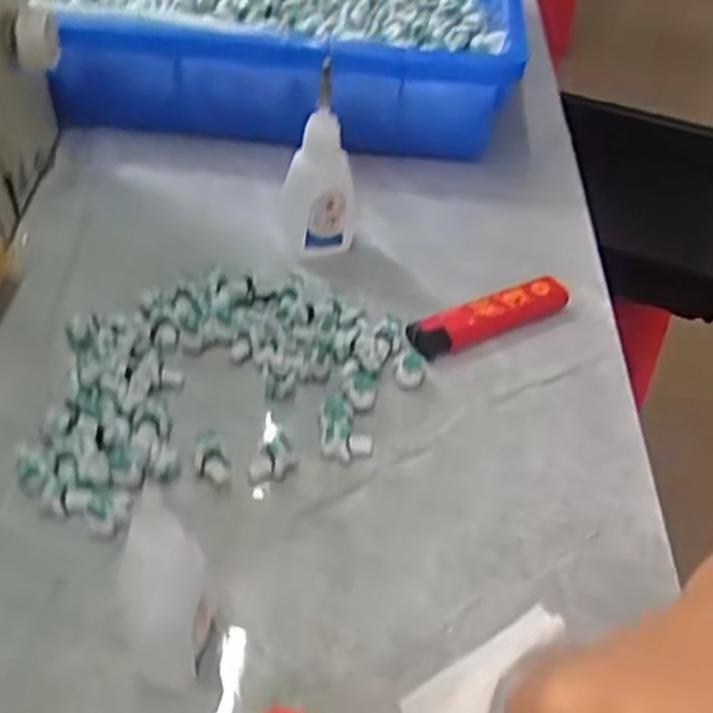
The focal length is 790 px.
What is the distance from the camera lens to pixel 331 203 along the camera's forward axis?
0.382m

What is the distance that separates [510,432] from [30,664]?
0.649 feet

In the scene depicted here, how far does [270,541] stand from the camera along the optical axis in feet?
0.900

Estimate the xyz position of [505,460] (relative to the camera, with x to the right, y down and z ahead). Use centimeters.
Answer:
(5.8, 4.2, 31.0)

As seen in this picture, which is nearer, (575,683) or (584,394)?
(575,683)

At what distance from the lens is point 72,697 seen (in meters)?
0.226

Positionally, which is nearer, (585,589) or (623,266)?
(585,589)

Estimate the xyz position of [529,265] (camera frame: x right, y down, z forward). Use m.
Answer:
(0.086, -0.043, 0.411)

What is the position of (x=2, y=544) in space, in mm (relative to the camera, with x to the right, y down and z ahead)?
(-124, 66, 263)

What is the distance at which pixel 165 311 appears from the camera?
34.8 cm

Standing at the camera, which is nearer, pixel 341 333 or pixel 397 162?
pixel 341 333

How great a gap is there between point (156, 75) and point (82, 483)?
10.10 inches

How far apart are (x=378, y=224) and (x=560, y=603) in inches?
9.00

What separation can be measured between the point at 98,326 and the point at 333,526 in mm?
139

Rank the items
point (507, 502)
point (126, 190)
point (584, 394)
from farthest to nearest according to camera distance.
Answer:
point (126, 190), point (584, 394), point (507, 502)

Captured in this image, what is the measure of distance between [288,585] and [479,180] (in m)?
0.275

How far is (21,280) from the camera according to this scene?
35.8 centimetres

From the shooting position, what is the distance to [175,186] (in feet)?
1.434

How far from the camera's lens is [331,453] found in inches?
11.88

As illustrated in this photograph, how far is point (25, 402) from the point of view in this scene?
31.7cm

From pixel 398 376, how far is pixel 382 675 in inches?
5.18

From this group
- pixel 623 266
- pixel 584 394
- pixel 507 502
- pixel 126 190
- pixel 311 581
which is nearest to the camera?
pixel 311 581

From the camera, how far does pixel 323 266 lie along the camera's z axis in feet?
1.290
